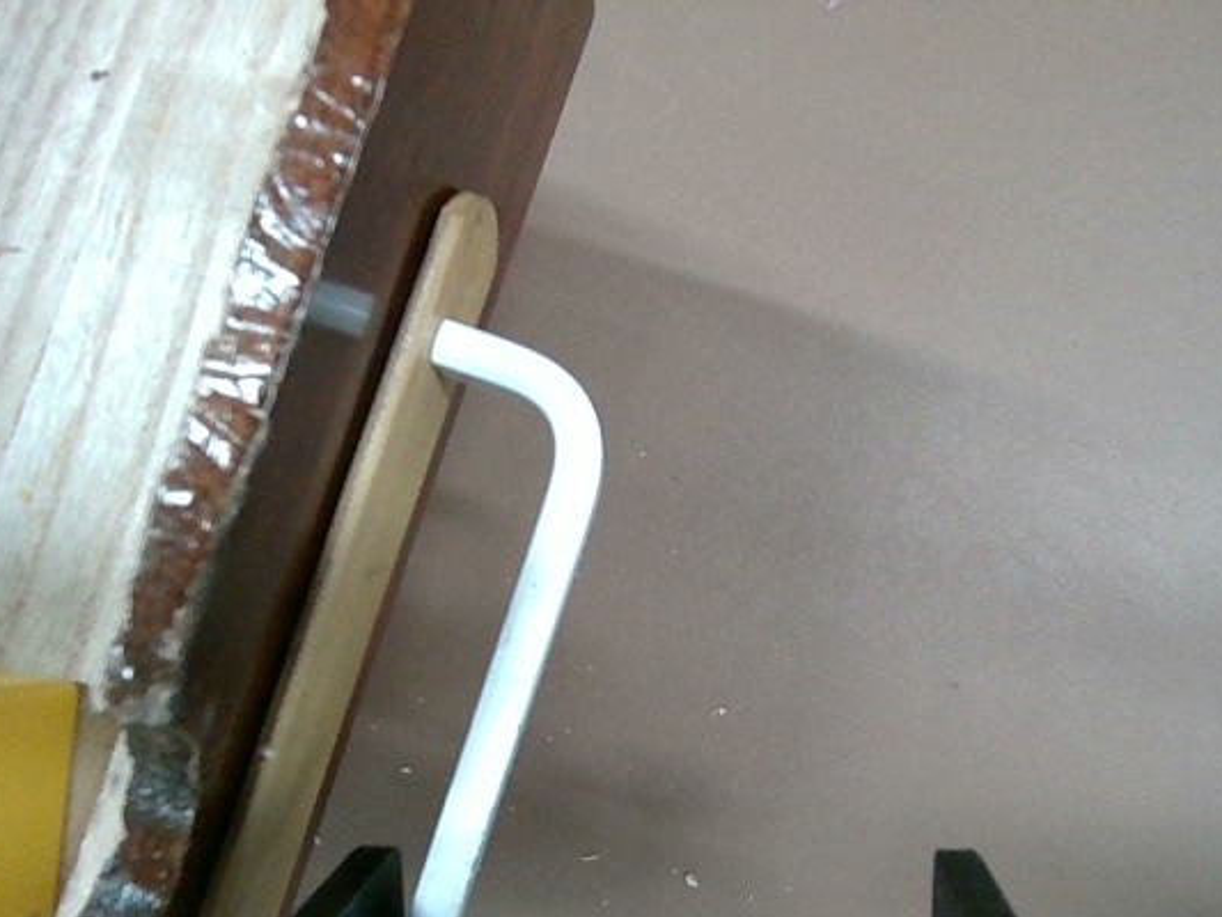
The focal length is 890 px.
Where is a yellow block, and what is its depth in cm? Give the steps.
Location: (28, 711)
Opposite edges: (32, 679), (32, 915)
Span in the image = 915 - 679 = 236 px
Real span ≈ 3.8 cm
Distance from the camera = focal length · real span / span in the image = 890 · 3.8 / 236 = 14.3 cm
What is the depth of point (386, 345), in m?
0.125
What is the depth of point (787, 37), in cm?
29.4
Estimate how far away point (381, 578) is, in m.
0.138
